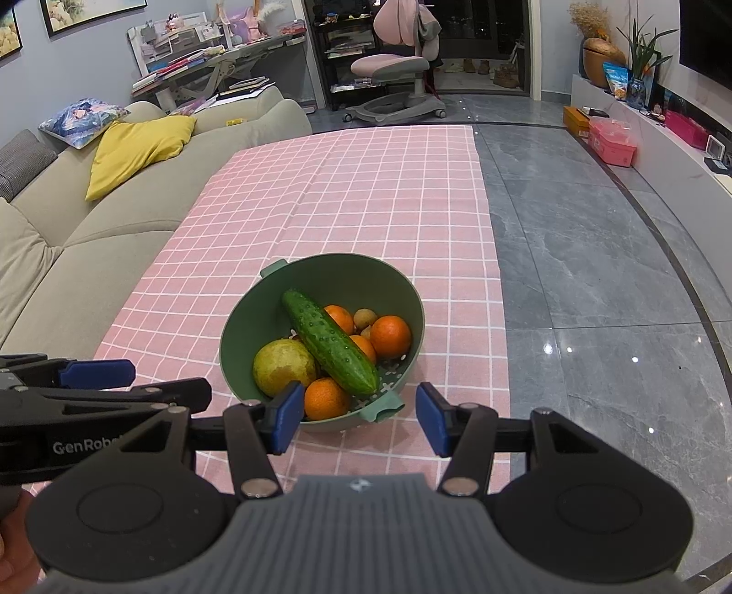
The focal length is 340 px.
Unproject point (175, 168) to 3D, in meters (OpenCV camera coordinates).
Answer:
(-0.598, -0.445, 0.911)

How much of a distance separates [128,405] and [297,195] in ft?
1.945

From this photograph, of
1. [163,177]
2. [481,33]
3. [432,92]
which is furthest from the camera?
[481,33]

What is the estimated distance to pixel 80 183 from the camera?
91.5cm

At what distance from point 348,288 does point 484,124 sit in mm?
1915

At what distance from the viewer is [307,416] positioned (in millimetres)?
303

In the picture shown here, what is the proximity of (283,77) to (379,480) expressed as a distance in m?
2.912

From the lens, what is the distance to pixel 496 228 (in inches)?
43.60

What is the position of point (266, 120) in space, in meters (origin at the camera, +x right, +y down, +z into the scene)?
(-0.380, -0.743, 1.176)

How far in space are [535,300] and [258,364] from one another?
0.812 m

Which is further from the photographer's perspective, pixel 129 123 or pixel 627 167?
pixel 627 167

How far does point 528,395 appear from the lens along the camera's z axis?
0.709m

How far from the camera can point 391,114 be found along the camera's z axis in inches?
71.17

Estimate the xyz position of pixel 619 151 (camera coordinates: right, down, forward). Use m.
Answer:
(1.319, -0.803, 1.246)

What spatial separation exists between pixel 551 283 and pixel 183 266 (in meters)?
0.950

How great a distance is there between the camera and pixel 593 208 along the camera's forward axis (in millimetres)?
1106

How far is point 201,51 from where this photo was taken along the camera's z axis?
3.833ft

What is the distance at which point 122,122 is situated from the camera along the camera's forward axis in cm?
106.0

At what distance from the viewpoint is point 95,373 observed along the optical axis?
0.153 meters

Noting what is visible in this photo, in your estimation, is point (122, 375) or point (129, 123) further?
point (129, 123)

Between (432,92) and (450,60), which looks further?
(450,60)

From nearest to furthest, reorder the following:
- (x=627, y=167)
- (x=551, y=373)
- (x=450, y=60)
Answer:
(x=551, y=373)
(x=627, y=167)
(x=450, y=60)

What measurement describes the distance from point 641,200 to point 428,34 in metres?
1.450
